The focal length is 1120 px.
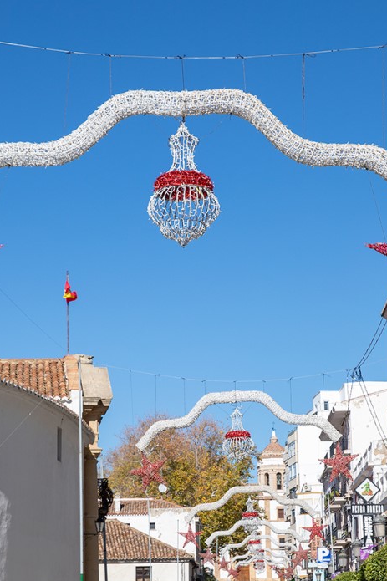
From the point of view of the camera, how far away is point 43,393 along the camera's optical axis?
3334 cm

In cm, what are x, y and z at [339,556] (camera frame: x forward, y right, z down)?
(4785, 633, 1147)

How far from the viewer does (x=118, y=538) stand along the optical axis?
6941cm

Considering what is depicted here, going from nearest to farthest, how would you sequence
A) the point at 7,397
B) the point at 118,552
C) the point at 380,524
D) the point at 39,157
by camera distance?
1. the point at 39,157
2. the point at 7,397
3. the point at 380,524
4. the point at 118,552

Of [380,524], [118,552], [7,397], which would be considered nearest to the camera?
[7,397]

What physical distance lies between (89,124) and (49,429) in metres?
15.2

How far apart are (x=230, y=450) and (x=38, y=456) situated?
23.6 m

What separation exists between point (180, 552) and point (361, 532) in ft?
41.2

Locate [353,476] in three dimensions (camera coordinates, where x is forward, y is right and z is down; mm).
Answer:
(70593, 10189, 11815)

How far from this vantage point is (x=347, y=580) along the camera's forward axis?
147 ft

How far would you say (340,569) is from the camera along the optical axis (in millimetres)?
51471

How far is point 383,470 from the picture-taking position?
59.1 m

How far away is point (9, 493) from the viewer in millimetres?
26052

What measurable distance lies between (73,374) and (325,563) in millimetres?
27743

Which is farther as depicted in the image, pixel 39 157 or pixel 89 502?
pixel 89 502

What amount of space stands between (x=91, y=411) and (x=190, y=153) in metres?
21.5

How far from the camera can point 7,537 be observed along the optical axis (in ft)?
84.2

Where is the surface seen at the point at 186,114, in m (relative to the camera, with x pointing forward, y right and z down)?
(15.79, -0.09, -2.43)

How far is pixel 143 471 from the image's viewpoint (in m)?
50.8

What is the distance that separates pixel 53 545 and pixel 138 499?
50043 mm

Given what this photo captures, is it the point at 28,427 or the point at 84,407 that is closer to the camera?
the point at 28,427

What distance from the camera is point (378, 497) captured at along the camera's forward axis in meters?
58.7

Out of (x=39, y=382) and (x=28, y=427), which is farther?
(x=39, y=382)
